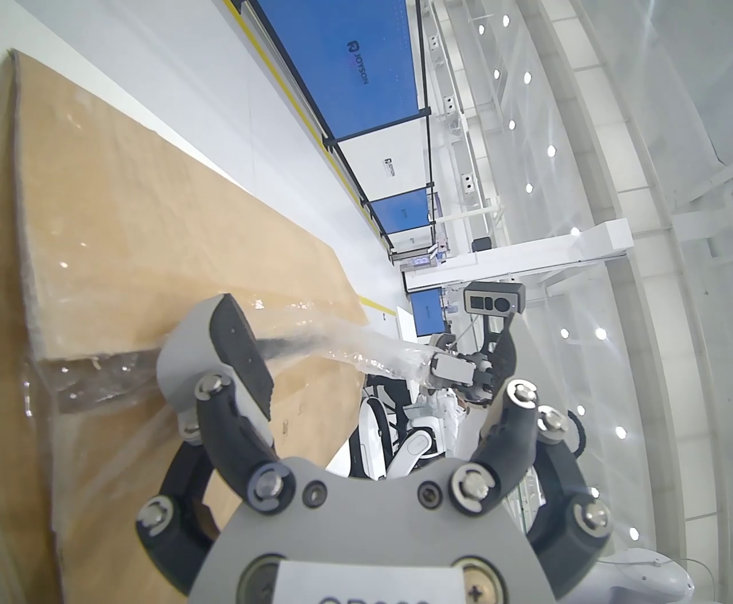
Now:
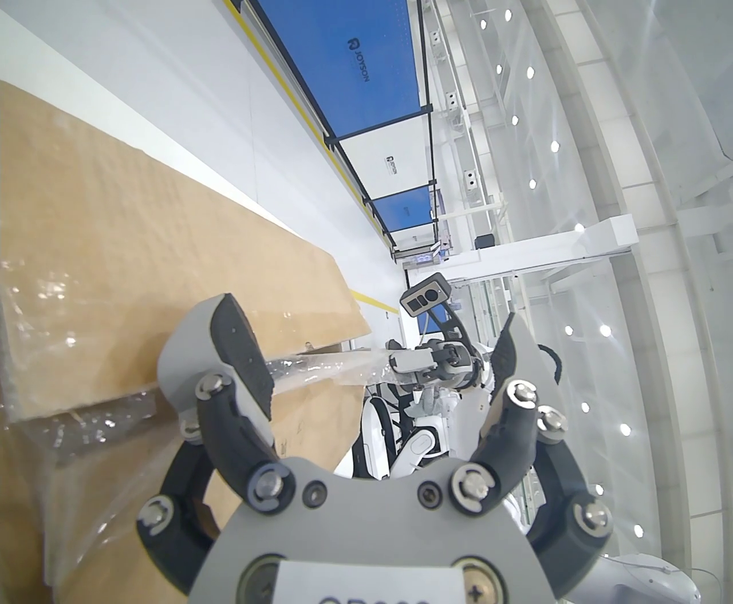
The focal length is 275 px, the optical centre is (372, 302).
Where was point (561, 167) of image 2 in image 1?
[557, 172]
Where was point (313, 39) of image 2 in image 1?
[313, 42]
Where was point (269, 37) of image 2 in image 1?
[269, 39]
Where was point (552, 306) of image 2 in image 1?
[548, 309]
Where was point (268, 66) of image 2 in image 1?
[268, 67]
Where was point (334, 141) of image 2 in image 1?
[332, 143]
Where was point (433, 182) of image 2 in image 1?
[430, 184]
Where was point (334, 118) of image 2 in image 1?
[333, 120]
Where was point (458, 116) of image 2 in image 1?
[456, 120]
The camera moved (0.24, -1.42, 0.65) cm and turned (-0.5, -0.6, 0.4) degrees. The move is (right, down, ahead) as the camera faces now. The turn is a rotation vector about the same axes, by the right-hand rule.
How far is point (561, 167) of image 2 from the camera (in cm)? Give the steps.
Match in image 1: (557, 172)
Lens distortion: small
With the camera's turn undone = (557, 172) rotated by (0.5, 0.6, -0.4) degrees = (561, 167)
Disparity in x = 561 - 561 = 0 px, too small to triangulate
Depth ≈ 500.8 cm
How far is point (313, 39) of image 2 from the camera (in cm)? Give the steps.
Match in image 1: (313, 42)
Lens distortion: too large to triangulate
Depth ≈ 193.2 cm
